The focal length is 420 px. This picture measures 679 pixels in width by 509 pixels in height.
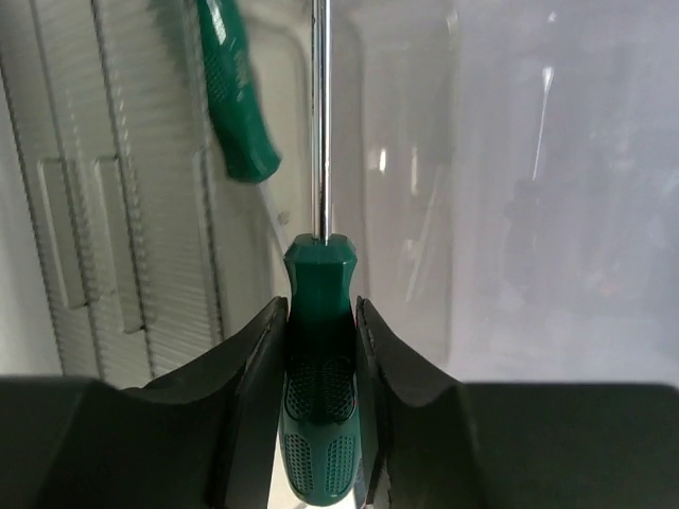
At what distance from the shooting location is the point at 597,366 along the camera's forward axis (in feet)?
1.125

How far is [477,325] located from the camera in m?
0.397

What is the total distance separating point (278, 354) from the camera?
11.1 centimetres

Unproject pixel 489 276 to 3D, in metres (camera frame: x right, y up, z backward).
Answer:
(0.135, -0.014, -0.374)

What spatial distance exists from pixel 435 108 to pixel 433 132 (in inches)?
0.75

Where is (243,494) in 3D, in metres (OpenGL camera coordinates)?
(-0.018, -0.044, -0.078)

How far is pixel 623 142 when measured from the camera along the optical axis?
0.279 meters

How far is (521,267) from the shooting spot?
35.4 cm

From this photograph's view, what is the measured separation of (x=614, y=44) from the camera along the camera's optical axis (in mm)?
264

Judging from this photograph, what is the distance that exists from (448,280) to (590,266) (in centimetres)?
12.1

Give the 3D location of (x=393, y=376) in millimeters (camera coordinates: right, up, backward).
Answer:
(10, -22, -79)

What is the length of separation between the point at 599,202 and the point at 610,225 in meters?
0.019

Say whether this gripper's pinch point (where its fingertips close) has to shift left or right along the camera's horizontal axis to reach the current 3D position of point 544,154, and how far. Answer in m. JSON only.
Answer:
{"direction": "right", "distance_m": 0.162}

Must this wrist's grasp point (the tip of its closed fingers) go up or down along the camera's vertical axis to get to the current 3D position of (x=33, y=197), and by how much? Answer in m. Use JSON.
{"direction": "up", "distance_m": 0.049}

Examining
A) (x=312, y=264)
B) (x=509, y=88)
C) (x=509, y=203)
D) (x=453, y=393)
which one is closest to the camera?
(x=453, y=393)

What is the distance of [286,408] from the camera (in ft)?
0.428

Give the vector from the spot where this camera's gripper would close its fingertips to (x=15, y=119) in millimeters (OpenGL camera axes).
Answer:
(-156, 88, -57)

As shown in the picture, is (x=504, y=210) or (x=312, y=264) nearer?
(x=312, y=264)

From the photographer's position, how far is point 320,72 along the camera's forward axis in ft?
0.370

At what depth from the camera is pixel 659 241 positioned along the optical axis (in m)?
0.286

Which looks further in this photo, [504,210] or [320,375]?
[504,210]

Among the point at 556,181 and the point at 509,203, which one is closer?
the point at 556,181

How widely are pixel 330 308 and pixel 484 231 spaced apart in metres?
0.275

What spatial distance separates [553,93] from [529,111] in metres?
0.019

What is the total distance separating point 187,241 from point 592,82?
0.924 feet

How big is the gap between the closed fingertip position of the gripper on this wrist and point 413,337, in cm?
30.2

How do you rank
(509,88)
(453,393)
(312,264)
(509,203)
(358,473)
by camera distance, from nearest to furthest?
(453,393) < (312,264) < (358,473) < (509,88) < (509,203)
